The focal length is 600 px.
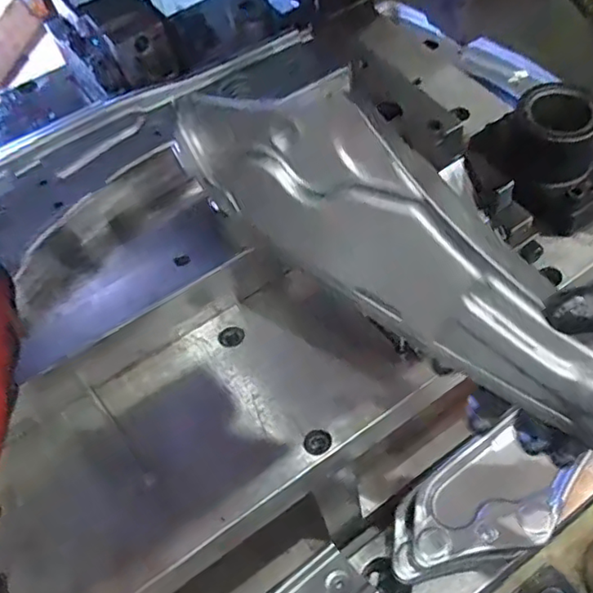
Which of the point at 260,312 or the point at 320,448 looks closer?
the point at 320,448

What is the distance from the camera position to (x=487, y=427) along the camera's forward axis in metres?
0.34

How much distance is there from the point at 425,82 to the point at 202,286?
0.32 metres

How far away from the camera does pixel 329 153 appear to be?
0.34 m

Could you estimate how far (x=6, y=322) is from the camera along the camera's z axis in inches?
13.69

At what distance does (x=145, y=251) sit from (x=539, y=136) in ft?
1.10

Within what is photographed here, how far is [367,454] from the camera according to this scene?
0.61 m

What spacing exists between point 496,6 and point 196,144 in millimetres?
2070

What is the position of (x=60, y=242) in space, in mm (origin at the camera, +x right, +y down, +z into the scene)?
(-176, -35, 502)

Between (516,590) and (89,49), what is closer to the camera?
(516,590)

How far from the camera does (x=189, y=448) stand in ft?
1.53

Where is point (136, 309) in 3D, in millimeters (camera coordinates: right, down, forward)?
(-124, 15, 507)

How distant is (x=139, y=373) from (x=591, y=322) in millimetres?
346

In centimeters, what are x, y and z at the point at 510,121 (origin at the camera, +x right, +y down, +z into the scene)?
(18.2, -14.2, 51.9)

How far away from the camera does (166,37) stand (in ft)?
2.05

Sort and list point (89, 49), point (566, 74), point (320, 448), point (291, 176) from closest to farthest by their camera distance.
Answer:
point (291, 176) < point (320, 448) < point (89, 49) < point (566, 74)

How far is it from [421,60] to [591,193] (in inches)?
9.12

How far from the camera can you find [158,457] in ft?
1.51

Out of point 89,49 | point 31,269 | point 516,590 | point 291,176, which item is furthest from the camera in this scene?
point 89,49

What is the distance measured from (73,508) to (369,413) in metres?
0.22

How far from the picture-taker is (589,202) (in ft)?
1.65

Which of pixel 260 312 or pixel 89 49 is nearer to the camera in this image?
pixel 260 312

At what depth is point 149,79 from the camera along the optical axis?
24.44 inches
